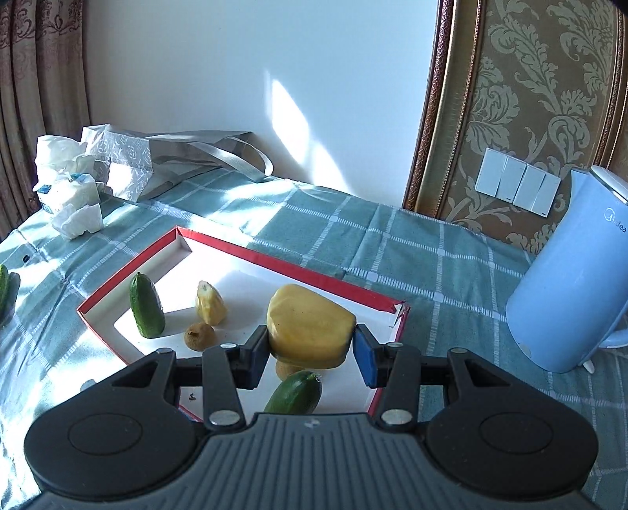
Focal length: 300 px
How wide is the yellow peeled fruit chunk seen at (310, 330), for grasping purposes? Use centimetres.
~4.0 centimetres

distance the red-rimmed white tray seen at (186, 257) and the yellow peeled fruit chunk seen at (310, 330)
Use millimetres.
~302 millimetres

